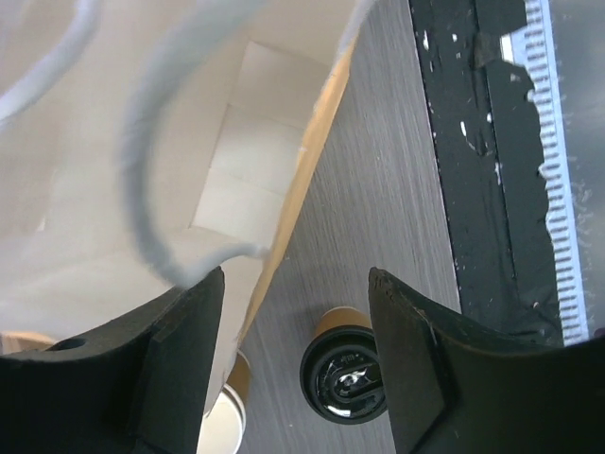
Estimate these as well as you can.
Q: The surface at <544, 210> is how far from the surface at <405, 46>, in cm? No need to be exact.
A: around 22 centimeters
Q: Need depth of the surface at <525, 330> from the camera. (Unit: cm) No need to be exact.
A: around 40 centimeters
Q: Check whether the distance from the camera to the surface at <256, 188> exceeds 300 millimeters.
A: yes
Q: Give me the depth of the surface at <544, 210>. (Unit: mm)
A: around 382 millimeters
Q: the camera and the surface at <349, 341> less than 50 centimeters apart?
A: yes
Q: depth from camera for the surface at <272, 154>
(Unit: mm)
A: around 388 millimeters
